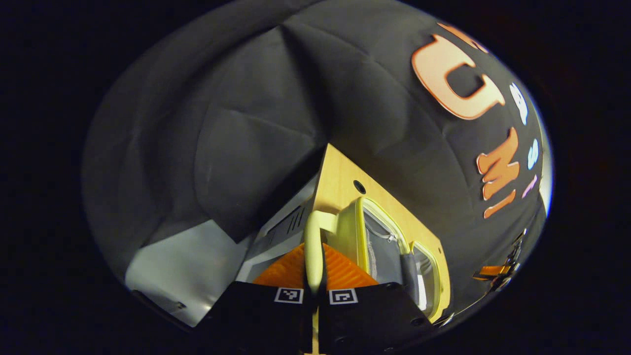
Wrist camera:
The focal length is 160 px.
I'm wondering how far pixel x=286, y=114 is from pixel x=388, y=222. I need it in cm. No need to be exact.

approximately 40 cm

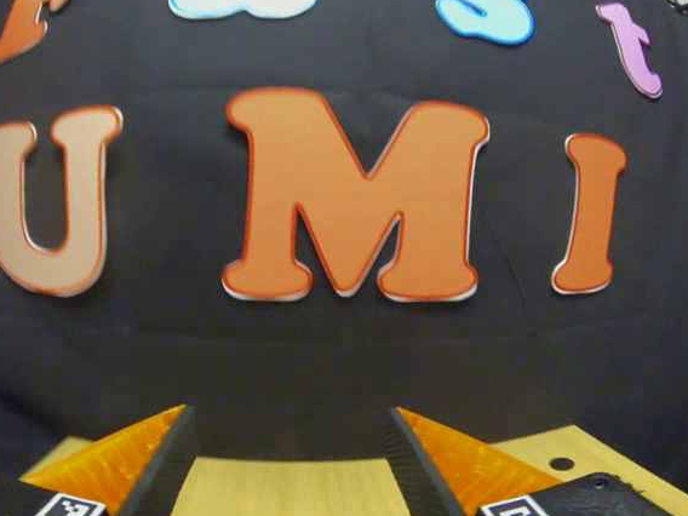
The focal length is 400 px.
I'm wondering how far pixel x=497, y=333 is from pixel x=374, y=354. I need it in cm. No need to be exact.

approximately 13 cm

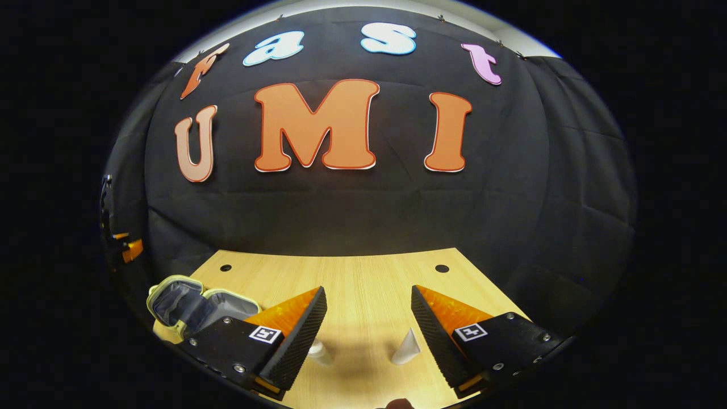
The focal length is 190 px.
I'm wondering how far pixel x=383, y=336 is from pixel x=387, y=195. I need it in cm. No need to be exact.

approximately 45 cm

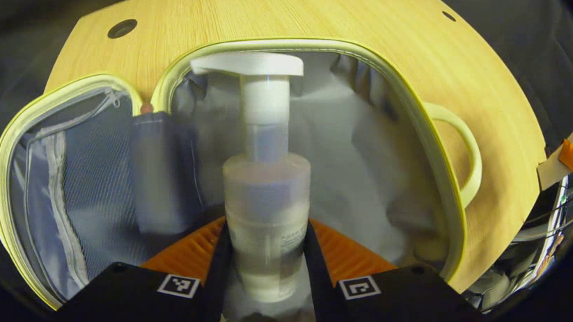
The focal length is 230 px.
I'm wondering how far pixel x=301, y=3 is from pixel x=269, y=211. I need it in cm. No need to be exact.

approximately 40 cm

